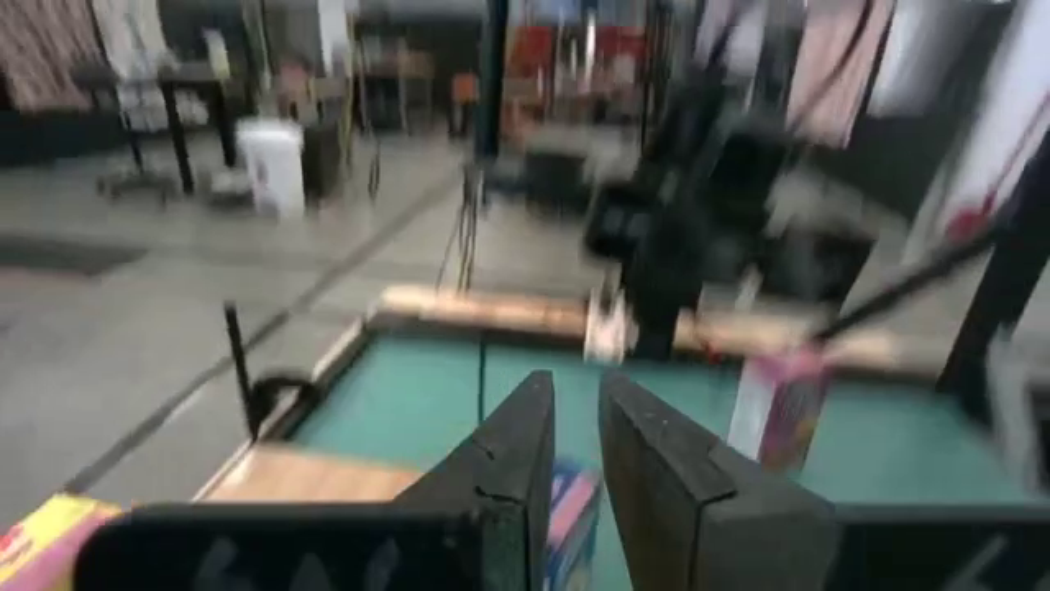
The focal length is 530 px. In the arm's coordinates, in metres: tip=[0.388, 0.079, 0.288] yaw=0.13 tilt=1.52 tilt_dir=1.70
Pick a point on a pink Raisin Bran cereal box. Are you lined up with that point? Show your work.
Pink Raisin Bran cereal box: pixel (781, 393)
Spot straight below the gripper: below the picture
Offset right in the picture ≈ 0.213 m
Offset up in the picture ≈ 0.301 m
Picture right, in the arm's axes = (cos(yaw), sin(yaw)) = (cos(0.13), sin(0.13)) = (0.992, 0.130)
Picture up, in the arm's axes = (-sin(yaw), cos(yaw)) = (-0.130, 0.992)
Move = offset right × picture right + offset up × picture up = 0.213 × (0.992, 0.130) + 0.301 × (-0.130, 0.992) = (0.172, 0.326) m
New position = tip + move = (0.388, 0.079) + (0.172, 0.326) = (0.560, 0.405) m
Distance to move = √(0.172² + 0.326²) = 0.369 m
Lined up (within 0.02 m)? 0.369 ≥ 0.02, so no
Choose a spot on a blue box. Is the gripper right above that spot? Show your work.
Blue box: pixel (578, 481)
Spot straight below the gripper: below the picture
Offset right in the picture ≈ 0.023 m
Offset up in the picture ≈ 0.160 m
Picture right, in the arm's axes = (cos(yaw), sin(yaw)) = (cos(0.13), sin(0.13)) = (0.992, 0.130)
Picture up, in the arm's axes = (-sin(yaw), cos(yaw)) = (-0.130, 0.992)
Move = offset right × picture right + offset up × picture up = 0.023 × (0.992, 0.130) + 0.160 × (-0.130, 0.992) = (0.002, 0.162) m
New position = tip + move = (0.388, 0.079) + (0.002, 0.162) = (0.390, 0.241) m
Distance to move = √(0.002² + 0.162²) = 0.162 m
Lined up (within 0.02 m)? 0.162 ≥ 0.02, so no
